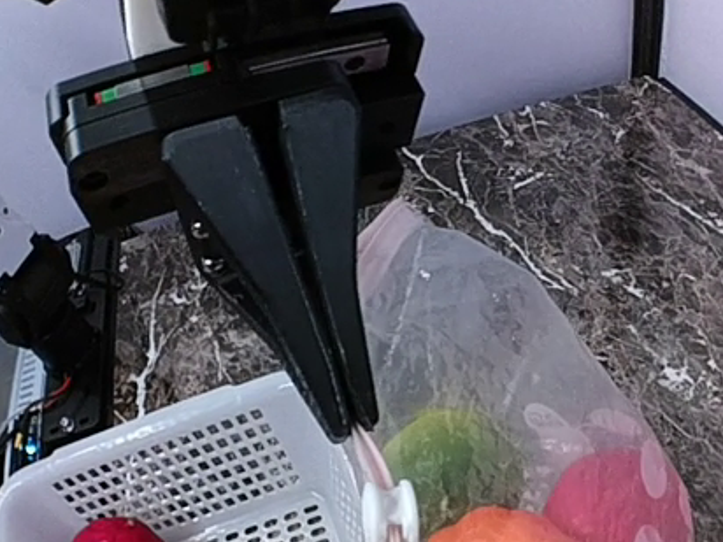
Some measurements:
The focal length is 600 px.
<question>Work out how far the point at column 220, row 246 is from the camera's viewpoint. Measure in centimeters.</question>
<answer>13.4</answer>
<question>closest to cam between the point at column 427, row 135 and the point at column 527, row 256?</question>
<answer>point at column 527, row 256</answer>
<question>Q: distance between the point at column 622, row 81 and the point at column 220, row 246? Measure in centimeters.</question>
<answer>78.4</answer>
<question>How far is the point at column 622, row 81 from me, looking through this camera? Measure in centimeters.</question>
<answer>75.9</answer>
<question>Out of the point at column 664, row 64 and the point at column 709, row 416, which is closer in?</question>
<answer>point at column 709, row 416</answer>
<question>For this image, determine the depth of the point at column 50, row 511. Measure in centimeters.</question>
<answer>36.2</answer>
<question>What's the length of the vector from the point at column 50, row 511 to the point at column 527, row 256? Measure in centimeters.</question>
<answer>44.7</answer>
